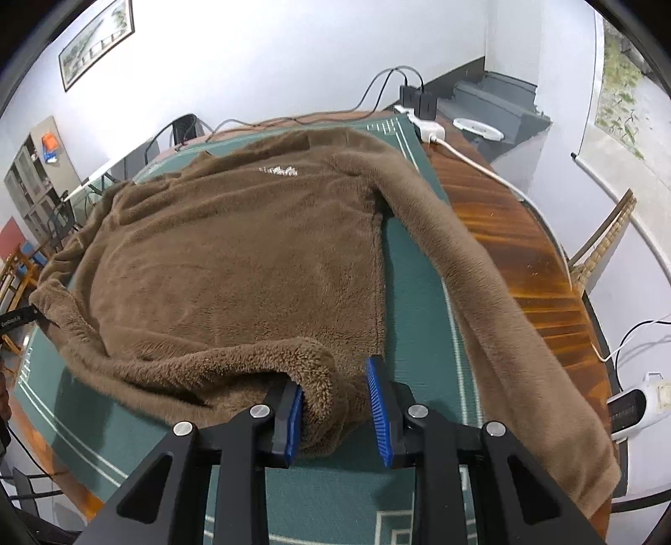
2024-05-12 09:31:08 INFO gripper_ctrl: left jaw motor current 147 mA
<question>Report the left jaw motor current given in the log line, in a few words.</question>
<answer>147 mA</answer>
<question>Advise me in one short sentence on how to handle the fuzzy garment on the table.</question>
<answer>Grip a fold of the fabric gently and lift it slowly so it doesn't snag or bunch up.</answer>
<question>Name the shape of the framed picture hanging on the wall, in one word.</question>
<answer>Rectangular</answer>
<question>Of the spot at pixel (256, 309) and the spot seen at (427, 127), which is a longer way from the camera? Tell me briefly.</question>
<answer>It would be the spot seen at (427, 127).</answer>
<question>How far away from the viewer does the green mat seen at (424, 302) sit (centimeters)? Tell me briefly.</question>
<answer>That's 21.3 cm.</answer>
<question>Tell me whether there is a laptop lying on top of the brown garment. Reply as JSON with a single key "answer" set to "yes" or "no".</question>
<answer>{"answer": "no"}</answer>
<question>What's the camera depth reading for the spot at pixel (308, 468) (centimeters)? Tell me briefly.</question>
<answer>14.3 cm or so.</answer>
